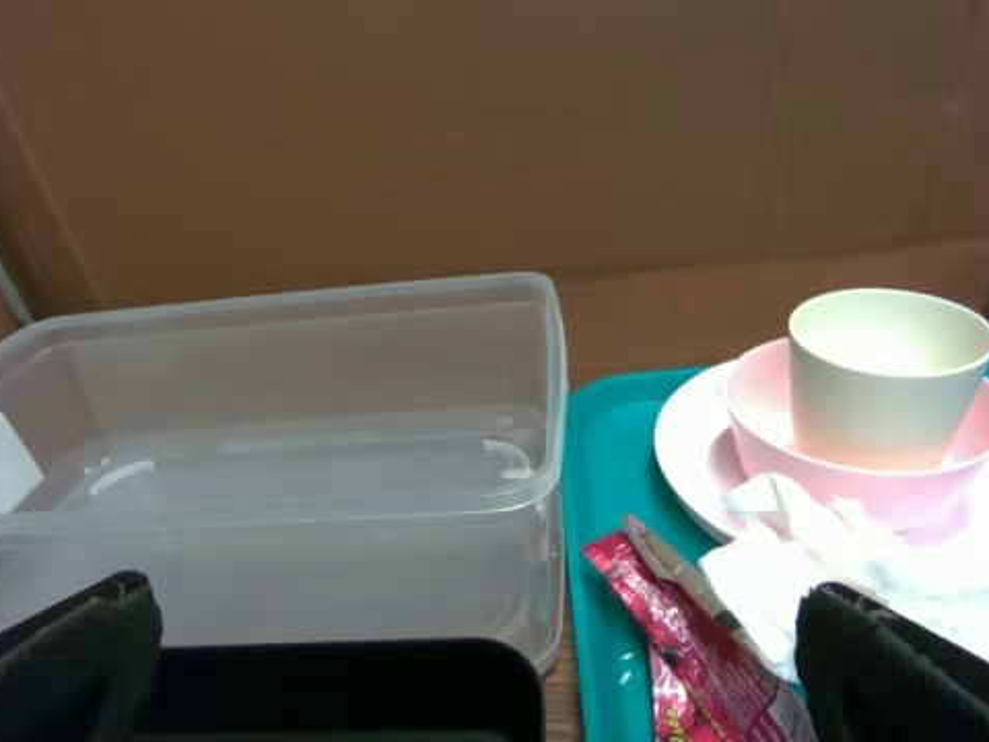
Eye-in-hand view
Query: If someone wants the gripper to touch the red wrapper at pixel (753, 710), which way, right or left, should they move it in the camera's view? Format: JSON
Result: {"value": "right"}
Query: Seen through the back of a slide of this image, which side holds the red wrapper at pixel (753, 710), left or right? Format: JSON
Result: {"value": "left"}
